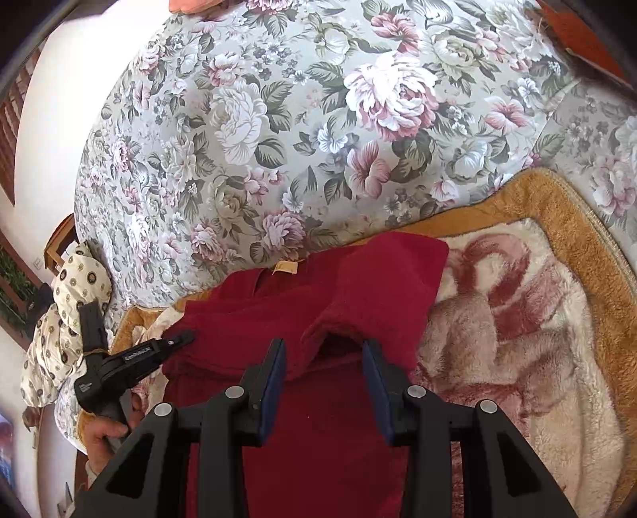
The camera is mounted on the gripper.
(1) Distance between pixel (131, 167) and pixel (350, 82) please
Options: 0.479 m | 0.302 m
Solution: 0.479 m
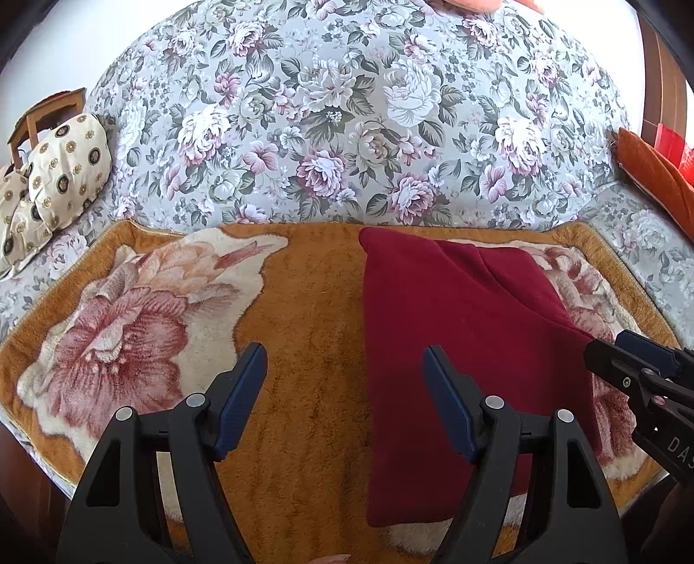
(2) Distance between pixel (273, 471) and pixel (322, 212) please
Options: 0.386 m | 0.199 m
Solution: 0.386 m
